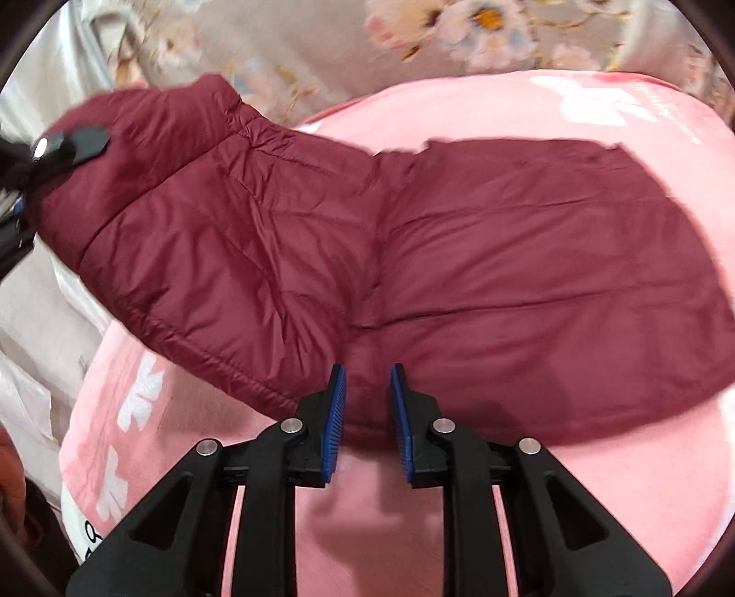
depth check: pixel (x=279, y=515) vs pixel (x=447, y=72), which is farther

Pixel (x=447, y=72)

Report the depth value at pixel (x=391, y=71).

47.5 centimeters

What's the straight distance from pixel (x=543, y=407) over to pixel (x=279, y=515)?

10.4 centimeters

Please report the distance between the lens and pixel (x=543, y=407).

9.4 centimeters

